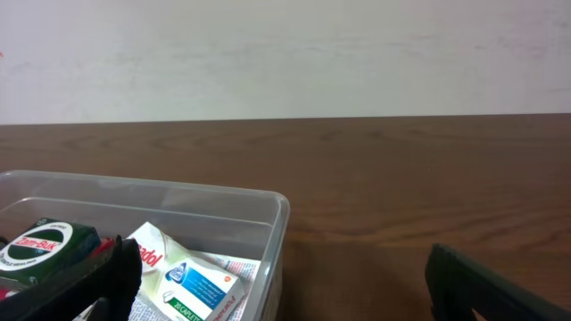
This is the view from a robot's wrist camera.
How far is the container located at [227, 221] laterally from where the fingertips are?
Left: 5.2 cm.
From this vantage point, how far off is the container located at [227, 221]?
26.4 cm.
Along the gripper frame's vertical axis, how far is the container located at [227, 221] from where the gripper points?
Down: 9.0 cm.
